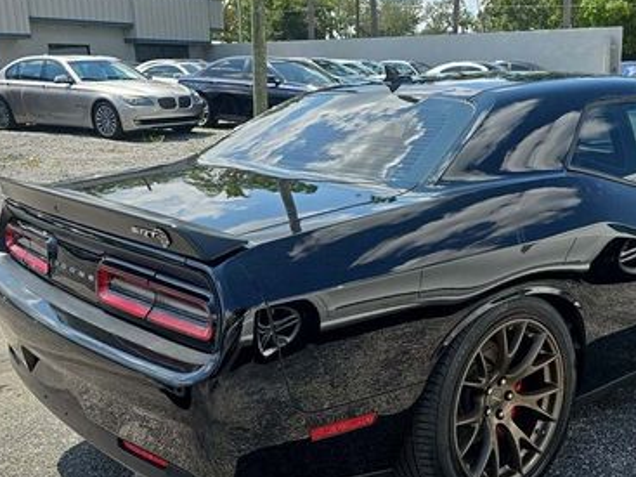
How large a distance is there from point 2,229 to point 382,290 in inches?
70.4

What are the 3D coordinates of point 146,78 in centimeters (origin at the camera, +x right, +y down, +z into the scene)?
(-315, -295, 1456)

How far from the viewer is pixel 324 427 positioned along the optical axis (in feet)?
7.17

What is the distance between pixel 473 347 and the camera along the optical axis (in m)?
2.43

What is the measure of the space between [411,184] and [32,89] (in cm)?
1320

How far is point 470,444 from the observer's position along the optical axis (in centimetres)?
254

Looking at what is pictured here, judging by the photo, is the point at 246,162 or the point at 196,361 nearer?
the point at 196,361

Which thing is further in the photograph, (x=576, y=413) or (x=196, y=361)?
(x=576, y=413)

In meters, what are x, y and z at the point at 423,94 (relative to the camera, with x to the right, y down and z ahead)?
(0.46, -0.62, 3.24)

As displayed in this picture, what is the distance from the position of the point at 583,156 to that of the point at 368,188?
94 cm

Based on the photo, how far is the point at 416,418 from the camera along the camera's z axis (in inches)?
93.0

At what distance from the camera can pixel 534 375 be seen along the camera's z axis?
2722 millimetres

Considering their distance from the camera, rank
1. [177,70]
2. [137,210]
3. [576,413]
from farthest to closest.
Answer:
1. [177,70]
2. [576,413]
3. [137,210]

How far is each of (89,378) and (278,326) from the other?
0.73 meters

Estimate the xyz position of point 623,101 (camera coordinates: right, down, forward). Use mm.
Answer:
(1341, -605, 3216)

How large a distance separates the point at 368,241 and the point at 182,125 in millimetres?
12143

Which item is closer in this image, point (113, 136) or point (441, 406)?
point (441, 406)

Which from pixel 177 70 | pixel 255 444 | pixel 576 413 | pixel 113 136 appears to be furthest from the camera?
pixel 177 70

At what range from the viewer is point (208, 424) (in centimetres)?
206

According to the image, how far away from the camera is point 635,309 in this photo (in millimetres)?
2972

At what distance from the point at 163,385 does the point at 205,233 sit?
0.44m

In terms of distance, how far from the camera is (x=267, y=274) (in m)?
2.11

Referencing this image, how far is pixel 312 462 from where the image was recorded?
220 cm
